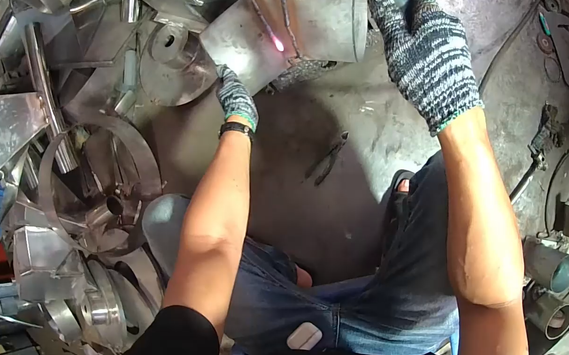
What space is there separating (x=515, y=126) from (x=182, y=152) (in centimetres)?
110.3

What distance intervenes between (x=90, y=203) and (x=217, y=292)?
3.611ft

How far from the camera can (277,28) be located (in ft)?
1.767

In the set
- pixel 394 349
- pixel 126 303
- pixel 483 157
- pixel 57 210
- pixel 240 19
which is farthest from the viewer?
pixel 57 210

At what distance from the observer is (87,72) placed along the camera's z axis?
827mm

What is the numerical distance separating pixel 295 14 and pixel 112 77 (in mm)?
768

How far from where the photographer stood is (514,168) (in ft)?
2.185

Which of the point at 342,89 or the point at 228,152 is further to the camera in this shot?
the point at 342,89

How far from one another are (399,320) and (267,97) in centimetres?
71.3

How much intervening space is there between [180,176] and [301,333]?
69.9cm

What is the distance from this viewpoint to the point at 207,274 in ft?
1.080

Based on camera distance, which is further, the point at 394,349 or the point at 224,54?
the point at 224,54

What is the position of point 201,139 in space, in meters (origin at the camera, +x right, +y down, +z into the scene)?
(-0.276, -0.123, 0.928)

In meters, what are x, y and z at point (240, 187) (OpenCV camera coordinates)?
(-0.071, 0.016, 0.467)

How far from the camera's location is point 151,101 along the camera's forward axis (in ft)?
3.247

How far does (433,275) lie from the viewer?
1.113ft

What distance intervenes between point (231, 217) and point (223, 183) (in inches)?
2.17

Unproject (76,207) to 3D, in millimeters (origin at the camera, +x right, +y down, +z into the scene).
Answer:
(-970, 180, 1092)

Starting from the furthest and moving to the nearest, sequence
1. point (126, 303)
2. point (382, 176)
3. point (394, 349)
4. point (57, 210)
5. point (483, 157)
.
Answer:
point (57, 210) > point (126, 303) > point (382, 176) > point (394, 349) > point (483, 157)

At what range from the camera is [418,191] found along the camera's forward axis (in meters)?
0.361

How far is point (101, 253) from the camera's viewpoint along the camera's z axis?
1.019 meters

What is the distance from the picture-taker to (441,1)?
0.706 m

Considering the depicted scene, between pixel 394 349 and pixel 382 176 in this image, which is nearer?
pixel 394 349
